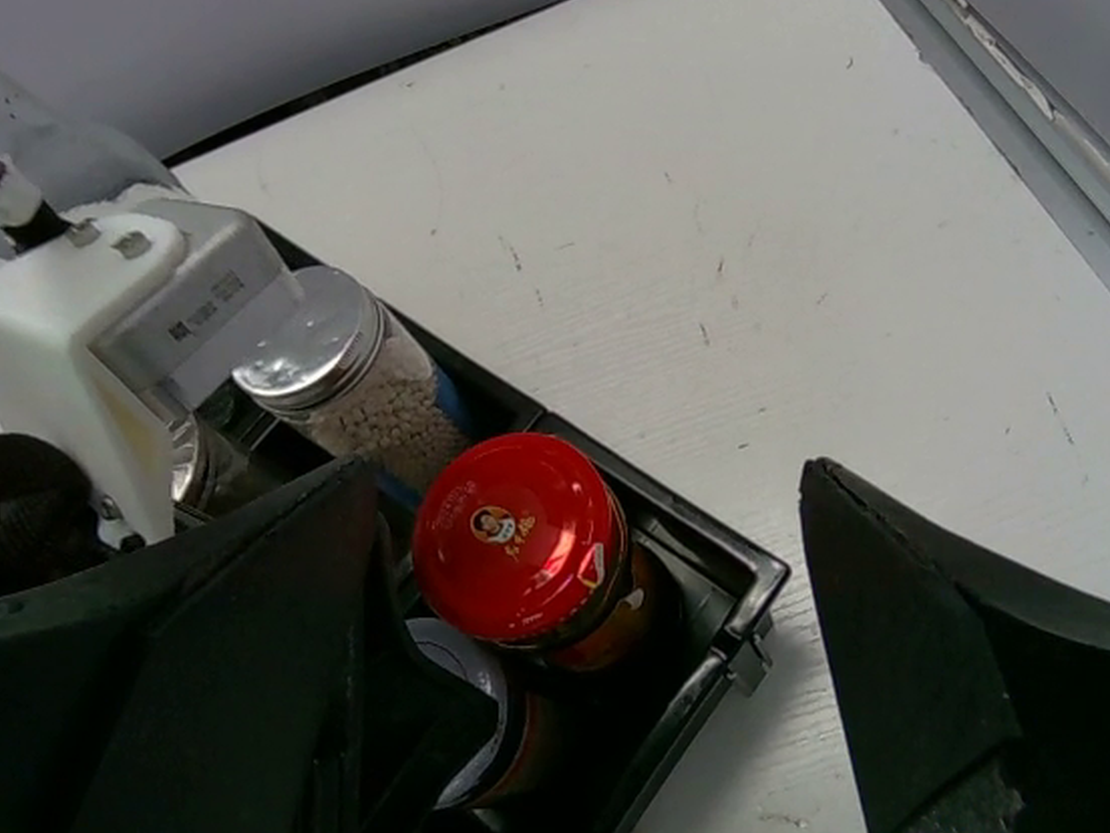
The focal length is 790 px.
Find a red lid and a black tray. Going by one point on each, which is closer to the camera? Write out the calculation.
Red lid: pixel (519, 542), depth ≈ 23.9 cm
Black tray: pixel (662, 717), depth ≈ 26.4 cm
Depths: 23.9 < 26.4
Answer: red lid
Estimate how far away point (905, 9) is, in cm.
52.8
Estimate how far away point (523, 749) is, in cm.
28.6
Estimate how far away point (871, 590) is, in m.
0.11
